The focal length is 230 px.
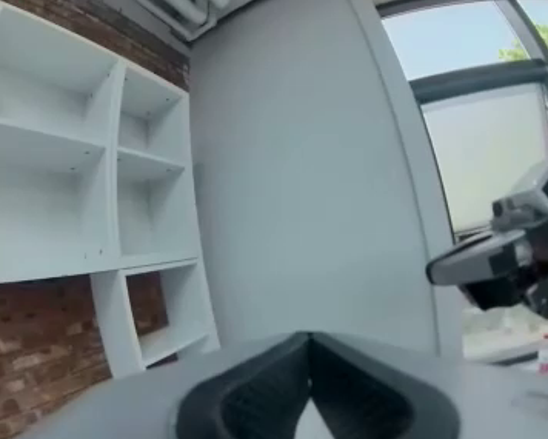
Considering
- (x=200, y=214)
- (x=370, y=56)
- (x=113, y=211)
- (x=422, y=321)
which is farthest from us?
(x=200, y=214)

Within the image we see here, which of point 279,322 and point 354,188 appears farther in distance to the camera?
point 279,322

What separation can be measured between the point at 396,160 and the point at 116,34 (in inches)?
59.73

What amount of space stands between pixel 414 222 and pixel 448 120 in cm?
65.5

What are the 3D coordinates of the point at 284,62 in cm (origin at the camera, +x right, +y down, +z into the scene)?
(3.7, -80.4, 106.1)

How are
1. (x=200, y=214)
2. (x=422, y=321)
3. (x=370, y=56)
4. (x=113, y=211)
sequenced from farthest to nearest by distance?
(x=200, y=214)
(x=370, y=56)
(x=422, y=321)
(x=113, y=211)

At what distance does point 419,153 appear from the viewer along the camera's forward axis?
0.79 m

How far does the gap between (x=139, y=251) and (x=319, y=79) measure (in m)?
1.08

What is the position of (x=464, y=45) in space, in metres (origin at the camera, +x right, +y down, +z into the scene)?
(1.028, -0.984, 0.861)

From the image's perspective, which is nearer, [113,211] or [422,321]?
[113,211]

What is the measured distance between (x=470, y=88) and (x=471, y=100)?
0.226 feet

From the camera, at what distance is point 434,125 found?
0.99 meters

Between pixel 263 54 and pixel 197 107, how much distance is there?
49.3cm

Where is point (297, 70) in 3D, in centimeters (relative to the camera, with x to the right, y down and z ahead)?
(10.5, -73.5, 102.6)

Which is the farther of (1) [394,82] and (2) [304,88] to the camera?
(2) [304,88]

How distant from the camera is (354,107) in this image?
0.91m

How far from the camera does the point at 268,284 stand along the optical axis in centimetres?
106.7

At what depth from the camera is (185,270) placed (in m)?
0.82

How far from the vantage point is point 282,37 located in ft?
3.51

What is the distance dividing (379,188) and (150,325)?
1.12m

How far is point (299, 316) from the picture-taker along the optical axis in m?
1.00

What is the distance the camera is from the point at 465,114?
0.92 m

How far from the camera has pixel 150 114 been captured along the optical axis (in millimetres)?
945
